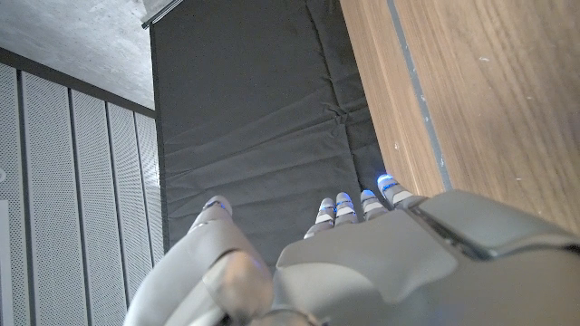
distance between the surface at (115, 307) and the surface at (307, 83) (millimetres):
1631
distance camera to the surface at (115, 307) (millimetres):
1231
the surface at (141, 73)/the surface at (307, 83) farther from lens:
surface at (141, 73)
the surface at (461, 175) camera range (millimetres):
201
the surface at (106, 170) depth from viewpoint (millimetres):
1368
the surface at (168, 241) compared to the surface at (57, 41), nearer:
surface at (168, 241)
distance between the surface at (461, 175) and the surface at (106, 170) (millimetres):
1844
